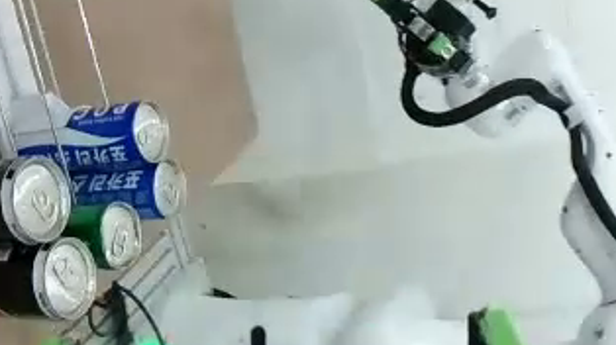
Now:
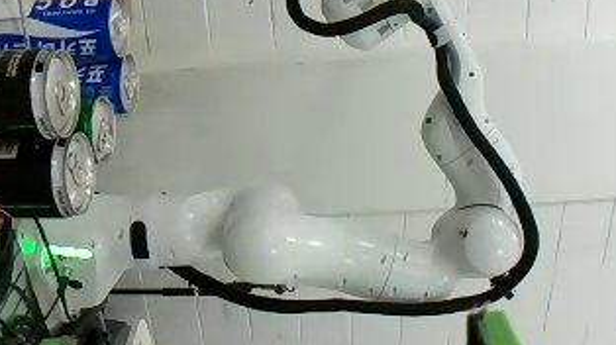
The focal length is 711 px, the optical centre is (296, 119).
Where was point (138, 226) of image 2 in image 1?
[258, 331]
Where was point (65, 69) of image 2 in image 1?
[50, 176]
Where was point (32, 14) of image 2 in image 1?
[69, 124]
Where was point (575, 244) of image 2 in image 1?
out of view
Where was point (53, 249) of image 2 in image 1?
out of view
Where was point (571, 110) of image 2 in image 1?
out of view
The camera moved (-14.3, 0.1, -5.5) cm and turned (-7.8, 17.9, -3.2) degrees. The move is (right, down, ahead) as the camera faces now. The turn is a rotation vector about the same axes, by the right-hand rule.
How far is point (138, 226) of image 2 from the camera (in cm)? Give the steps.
Match in image 1: (258, 331)
Lens distortion: too large to triangulate
Estimated depth ≈ 100.0 cm
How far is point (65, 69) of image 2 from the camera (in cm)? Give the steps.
Match in image 1: (50, 176)
Lens distortion: too large to triangulate
Estimated depth ≈ 41.4 cm
